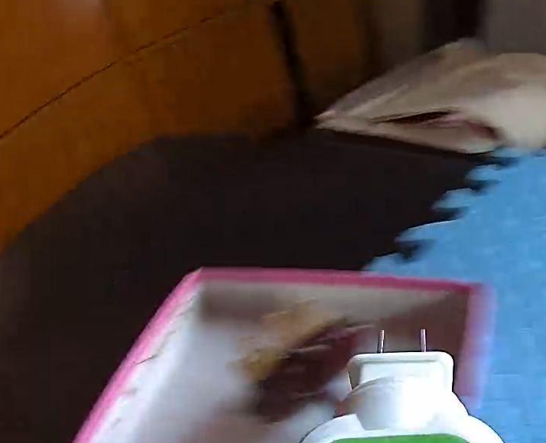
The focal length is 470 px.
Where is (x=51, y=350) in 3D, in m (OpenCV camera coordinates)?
(-0.214, 0.103, 0.397)

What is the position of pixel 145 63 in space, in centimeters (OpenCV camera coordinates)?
(-28.5, -34.8, 95.1)

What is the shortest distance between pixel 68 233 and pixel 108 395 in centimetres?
45.6

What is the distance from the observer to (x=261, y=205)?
1.498 feet

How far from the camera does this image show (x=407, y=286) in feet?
0.766

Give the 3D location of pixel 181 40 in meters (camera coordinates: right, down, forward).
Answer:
(-0.221, -0.411, 0.992)

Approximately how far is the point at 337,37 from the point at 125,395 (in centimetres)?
122.1

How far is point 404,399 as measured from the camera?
9.0cm

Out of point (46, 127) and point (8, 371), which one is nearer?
point (8, 371)

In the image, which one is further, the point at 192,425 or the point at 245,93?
the point at 245,93

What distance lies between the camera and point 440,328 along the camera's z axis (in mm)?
224

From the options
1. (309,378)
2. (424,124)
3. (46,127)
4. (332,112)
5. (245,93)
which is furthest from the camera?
(245,93)

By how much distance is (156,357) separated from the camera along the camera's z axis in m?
0.275

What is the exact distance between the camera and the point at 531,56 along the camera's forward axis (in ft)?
2.081

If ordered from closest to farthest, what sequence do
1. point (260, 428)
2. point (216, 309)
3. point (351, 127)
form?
point (260, 428) < point (216, 309) < point (351, 127)

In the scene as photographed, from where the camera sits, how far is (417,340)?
229 mm

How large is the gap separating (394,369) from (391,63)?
1.443 m

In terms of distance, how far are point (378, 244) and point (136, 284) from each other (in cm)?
23.0

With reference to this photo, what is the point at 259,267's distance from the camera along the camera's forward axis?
36.5 cm

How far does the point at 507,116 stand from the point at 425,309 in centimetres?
35.2

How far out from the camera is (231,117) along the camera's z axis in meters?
1.129

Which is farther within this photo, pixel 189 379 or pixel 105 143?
pixel 105 143

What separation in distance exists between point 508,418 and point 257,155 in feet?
1.504
